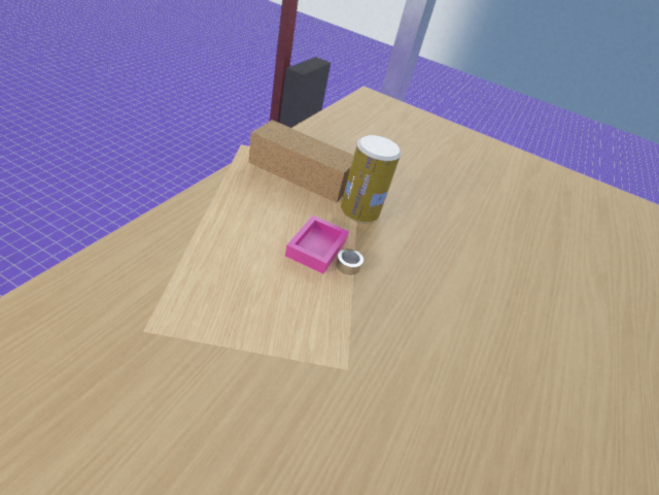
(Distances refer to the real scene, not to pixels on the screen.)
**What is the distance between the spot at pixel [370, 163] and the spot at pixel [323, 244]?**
0.133 m

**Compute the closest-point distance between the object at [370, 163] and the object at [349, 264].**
0.084 m

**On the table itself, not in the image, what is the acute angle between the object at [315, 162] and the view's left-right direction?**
27°

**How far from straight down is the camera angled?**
49°

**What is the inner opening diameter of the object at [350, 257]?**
0.027 m

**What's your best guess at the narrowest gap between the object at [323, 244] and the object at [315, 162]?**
0.080 m

